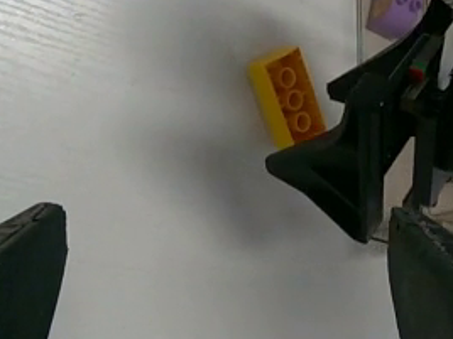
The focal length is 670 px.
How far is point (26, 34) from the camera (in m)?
0.350
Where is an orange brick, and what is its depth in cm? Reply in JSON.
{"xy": [289, 93], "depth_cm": 43.4}
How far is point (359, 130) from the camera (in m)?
0.307
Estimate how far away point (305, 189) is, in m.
0.378
